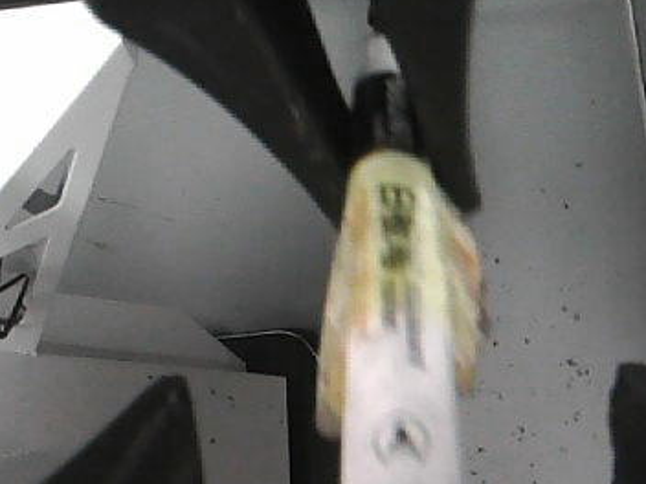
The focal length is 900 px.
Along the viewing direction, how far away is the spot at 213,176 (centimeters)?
125.1 centimeters

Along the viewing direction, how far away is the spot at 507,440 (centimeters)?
105.4 centimeters

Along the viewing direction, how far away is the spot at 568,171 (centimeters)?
115.1 centimeters

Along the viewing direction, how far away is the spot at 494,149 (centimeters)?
118.7 centimeters

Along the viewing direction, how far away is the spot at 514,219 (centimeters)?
114.8 centimeters

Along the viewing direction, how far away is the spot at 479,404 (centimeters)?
107.5 centimeters

